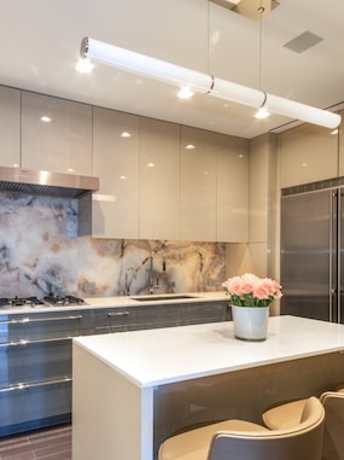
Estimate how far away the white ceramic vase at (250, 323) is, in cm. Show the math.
Opposite edges: (232, 322), (268, 322)
Real size ≈ 18.0 cm
Size in the image = 268 − 232 = 36 px
Focal length ≈ 360 px
Distance from the camera = focal length × real size / size in the image = 360 × 18.0 / 36 = 180.0 cm
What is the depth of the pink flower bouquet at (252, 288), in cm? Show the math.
Opposite edges: (222, 287), (281, 287)
Real size ≈ 29.5 cm
Size in the image = 281 − 222 = 59 px
Distance from the camera = focal length × real size / size in the image = 360 × 29.5 / 59 = 180.0 cm
